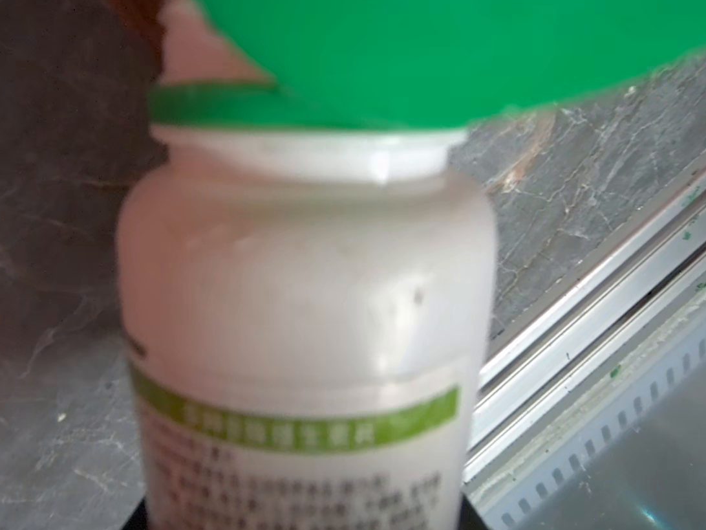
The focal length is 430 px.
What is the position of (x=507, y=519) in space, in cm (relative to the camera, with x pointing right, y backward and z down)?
(8.0, -25.3, 12.5)

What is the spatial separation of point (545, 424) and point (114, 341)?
7.73 inches

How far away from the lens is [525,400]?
20.9cm

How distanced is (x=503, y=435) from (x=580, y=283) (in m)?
0.075

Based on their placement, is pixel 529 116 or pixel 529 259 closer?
pixel 529 116

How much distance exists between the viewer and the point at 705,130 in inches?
6.98

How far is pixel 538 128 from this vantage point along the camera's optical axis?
0.452 feet

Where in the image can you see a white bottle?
(303,318)

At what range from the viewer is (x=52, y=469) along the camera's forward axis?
0.114 m

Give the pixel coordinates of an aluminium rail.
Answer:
(659, 226)

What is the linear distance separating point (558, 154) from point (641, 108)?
0.115 ft

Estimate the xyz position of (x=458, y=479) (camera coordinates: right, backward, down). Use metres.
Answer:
(0.013, -0.062, 0.026)

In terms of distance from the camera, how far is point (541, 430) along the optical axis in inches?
8.80

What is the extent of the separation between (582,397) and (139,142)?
22.1cm

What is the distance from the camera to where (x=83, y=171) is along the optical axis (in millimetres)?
85

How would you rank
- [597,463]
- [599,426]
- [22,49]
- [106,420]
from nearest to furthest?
[22,49]
[106,420]
[599,426]
[597,463]

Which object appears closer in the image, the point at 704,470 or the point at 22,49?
the point at 22,49

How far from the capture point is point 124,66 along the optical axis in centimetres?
8.0

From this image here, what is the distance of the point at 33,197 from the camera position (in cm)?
8.2
